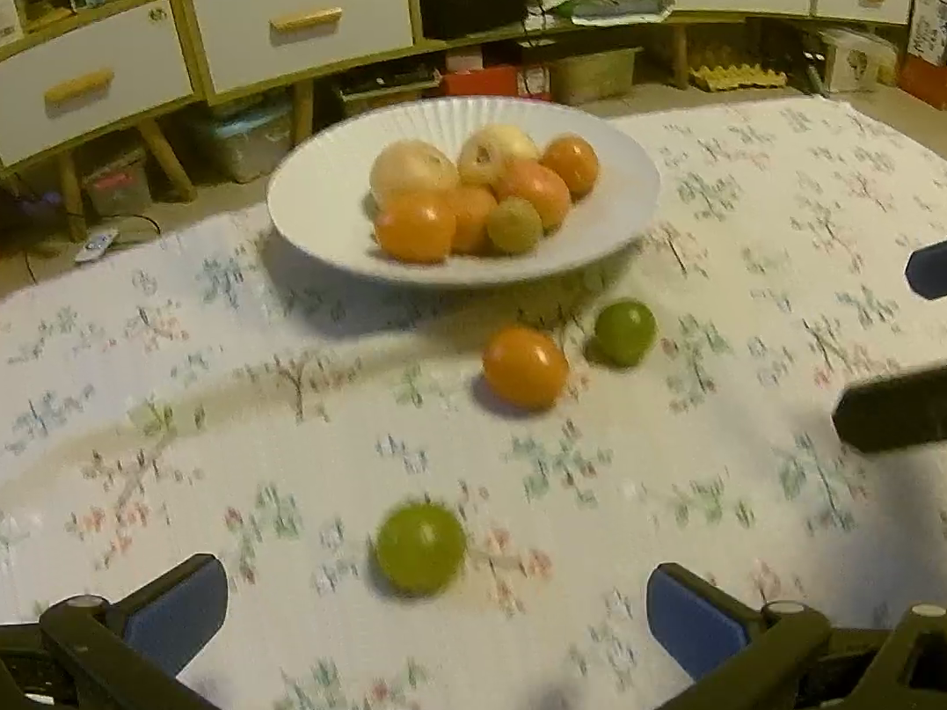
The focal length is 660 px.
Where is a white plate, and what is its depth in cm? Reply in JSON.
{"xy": [317, 194], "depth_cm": 34.7}
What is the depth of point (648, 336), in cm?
27.4
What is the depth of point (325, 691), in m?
0.19
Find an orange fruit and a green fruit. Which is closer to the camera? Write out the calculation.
Orange fruit: pixel (523, 365), depth ~ 25.6 cm
Green fruit: pixel (420, 548), depth ~ 20.5 cm
Comparison: 20.5 < 25.6
Closer: green fruit
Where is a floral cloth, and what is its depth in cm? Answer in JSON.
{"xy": [205, 389], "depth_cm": 27.0}
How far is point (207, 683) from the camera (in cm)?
19.4
